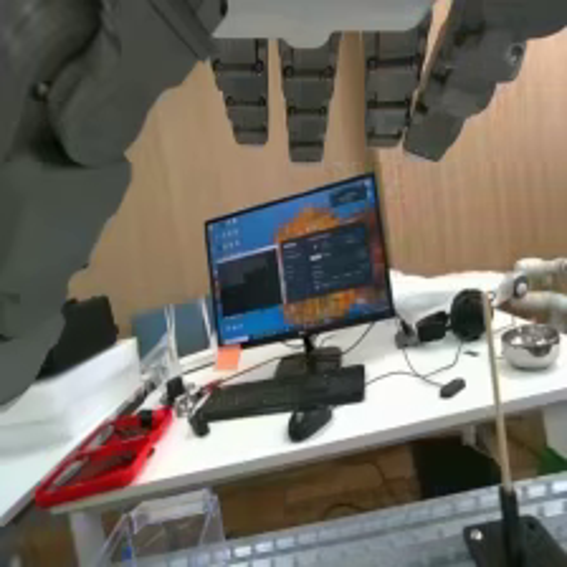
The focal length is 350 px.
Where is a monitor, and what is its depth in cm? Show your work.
Pixel: (312, 261)
Edges: (211, 282), (384, 245)
Apparent size = √((384 - 211)² + (282 - 245)²) = 177 px
Physical size ≈ 53.2 cm
Distance = focal length · physical size / apparent size = 350 · 53.2 / 177 = 105.2 cm
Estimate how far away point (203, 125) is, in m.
2.75
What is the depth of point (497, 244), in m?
2.46
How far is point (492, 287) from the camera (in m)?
1.04
